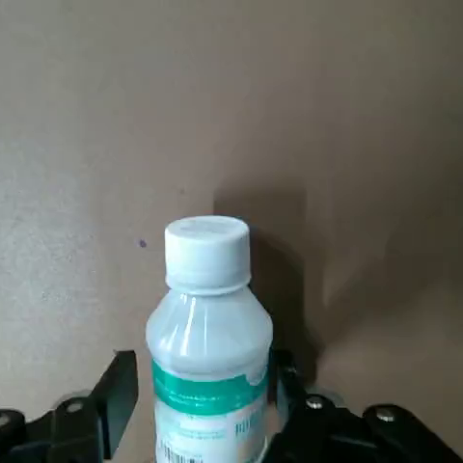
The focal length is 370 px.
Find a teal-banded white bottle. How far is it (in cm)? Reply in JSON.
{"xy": [208, 332], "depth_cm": 12.2}
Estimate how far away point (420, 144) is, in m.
0.134
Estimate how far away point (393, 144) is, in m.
0.135
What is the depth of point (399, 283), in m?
0.150
